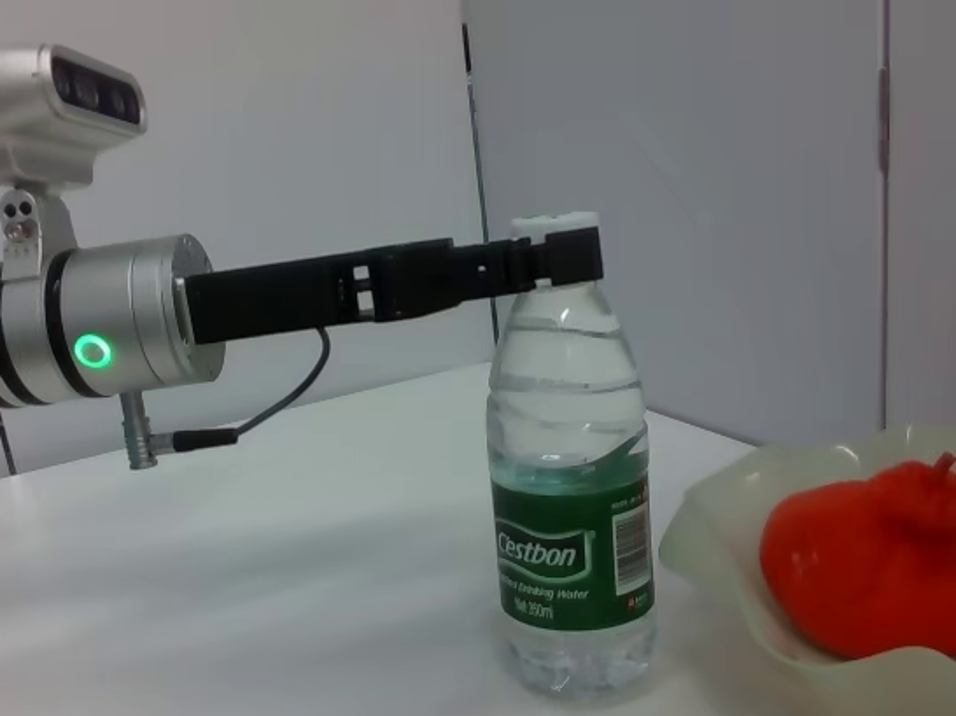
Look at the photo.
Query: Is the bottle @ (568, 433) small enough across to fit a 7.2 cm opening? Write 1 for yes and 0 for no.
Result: 1
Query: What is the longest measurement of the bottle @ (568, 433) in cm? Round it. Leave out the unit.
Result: 16
